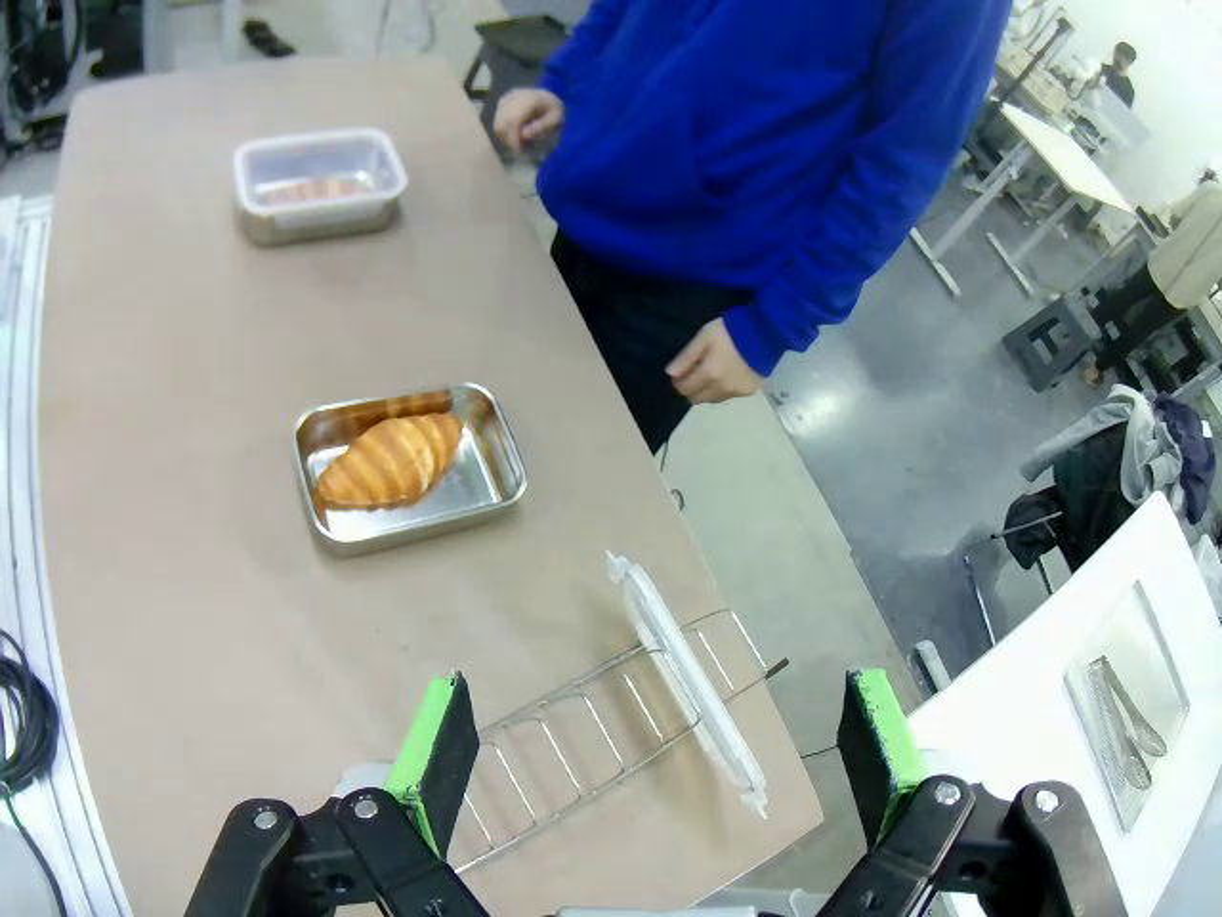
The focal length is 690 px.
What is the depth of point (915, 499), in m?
2.192
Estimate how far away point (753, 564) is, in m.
1.815
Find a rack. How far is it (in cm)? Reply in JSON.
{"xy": [611, 736], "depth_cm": 56.3}
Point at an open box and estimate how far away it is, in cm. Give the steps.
Pixel: (487, 488)
Edge pixels: (302, 488), (514, 443)
Size in the image = sqrt((514 - 302)^2 + (488 - 443)^2) = 217 px
Real size ≈ 19.5 cm
Depth = focal length * real size / size in the image = 690 * 19.5 / 217 = 62.0 cm
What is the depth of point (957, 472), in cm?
235.4
